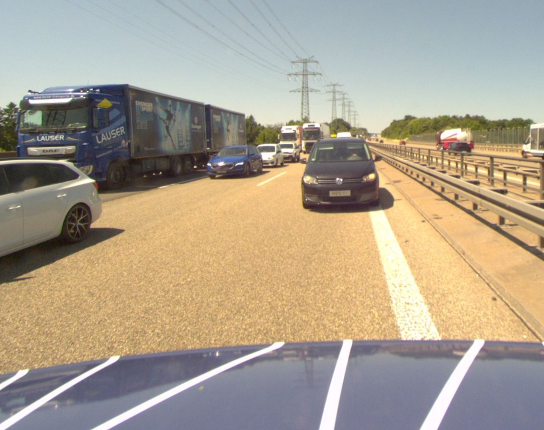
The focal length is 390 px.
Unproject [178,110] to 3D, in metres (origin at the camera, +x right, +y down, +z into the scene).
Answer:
(-4.43, -5.18, 19.78)

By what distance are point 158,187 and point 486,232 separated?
13.3 m

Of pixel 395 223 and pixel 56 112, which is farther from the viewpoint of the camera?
pixel 56 112

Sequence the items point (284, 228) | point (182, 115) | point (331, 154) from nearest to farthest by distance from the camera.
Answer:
point (284, 228) → point (331, 154) → point (182, 115)

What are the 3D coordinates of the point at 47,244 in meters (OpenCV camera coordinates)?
(-3.17, 0.34, 6.61)

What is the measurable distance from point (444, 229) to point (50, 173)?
6490mm

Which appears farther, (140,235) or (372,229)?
(140,235)

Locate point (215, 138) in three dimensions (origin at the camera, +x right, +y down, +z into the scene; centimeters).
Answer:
(-329, -476, 2458)

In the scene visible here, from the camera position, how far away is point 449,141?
5643 centimetres

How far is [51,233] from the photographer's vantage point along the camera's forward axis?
6.66m

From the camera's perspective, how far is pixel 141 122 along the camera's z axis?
16.7m

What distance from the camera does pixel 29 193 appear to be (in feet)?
21.1

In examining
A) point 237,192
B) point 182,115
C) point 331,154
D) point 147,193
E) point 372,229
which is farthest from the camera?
point 182,115

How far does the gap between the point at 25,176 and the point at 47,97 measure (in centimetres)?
924

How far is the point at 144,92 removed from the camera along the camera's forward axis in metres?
16.8

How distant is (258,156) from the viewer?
65.8 feet

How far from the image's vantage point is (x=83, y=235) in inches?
287

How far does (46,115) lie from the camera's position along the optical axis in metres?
15.3

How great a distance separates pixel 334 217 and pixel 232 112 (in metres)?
20.9

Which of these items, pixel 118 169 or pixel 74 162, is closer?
pixel 74 162

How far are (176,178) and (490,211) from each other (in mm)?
16739

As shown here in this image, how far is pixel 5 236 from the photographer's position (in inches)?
230

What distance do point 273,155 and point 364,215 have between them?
1602cm
